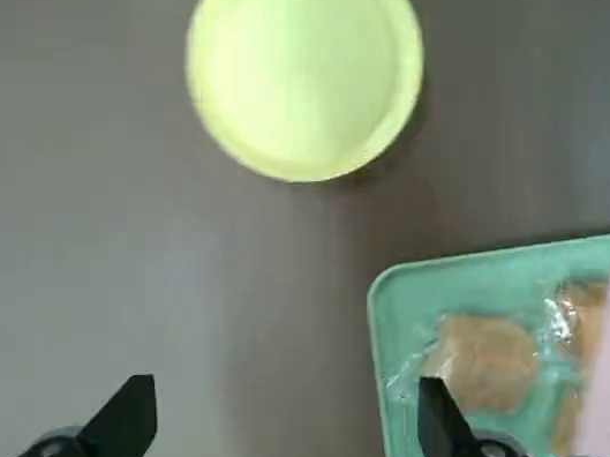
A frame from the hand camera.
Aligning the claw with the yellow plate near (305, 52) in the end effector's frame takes 0.3 cm left and 17.5 cm up.
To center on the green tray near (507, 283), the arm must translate right.
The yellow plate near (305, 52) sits 29.4 cm from the gripper's fingertips.
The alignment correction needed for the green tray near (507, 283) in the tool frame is 18.2 cm right and 2.2 cm down.
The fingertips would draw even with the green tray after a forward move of 25.4 cm.
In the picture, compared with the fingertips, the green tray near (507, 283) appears higher.
